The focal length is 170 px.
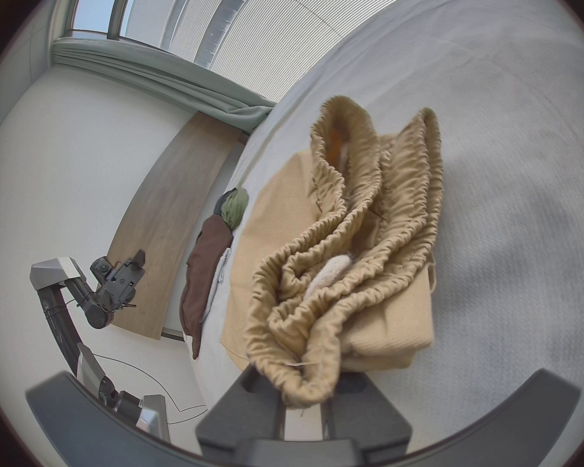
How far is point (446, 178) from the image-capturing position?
0.076 metres

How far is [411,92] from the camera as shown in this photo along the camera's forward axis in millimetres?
114

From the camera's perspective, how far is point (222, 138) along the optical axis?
1.148 metres

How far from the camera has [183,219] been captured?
2.929 feet

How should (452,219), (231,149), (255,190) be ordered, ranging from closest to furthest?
(452,219)
(255,190)
(231,149)

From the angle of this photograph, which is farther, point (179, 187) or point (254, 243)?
point (179, 187)

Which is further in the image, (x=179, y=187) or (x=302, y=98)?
(x=179, y=187)

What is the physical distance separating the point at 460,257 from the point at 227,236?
0.469 metres

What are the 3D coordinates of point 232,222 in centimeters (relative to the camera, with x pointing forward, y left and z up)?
(45.5, 16.1, 3.1)

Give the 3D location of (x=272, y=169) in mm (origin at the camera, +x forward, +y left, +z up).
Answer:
(358, 41, 135)

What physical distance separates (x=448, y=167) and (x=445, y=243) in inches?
1.85

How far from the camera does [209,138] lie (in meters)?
1.094

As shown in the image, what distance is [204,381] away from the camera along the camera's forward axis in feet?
0.917

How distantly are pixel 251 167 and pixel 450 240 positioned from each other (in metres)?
0.603

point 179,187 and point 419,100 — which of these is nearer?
point 419,100

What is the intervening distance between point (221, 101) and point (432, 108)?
1.342 m

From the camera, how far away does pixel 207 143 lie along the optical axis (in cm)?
107.8

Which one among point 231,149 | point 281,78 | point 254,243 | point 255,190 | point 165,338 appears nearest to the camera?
point 254,243

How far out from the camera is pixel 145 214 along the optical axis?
0.779 meters

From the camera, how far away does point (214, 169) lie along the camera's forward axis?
1064 millimetres

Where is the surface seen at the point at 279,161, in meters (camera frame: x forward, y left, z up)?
(0.344, 0.026, 0.148)

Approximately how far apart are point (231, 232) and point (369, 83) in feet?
1.468

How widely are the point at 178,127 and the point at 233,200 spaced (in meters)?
1.072
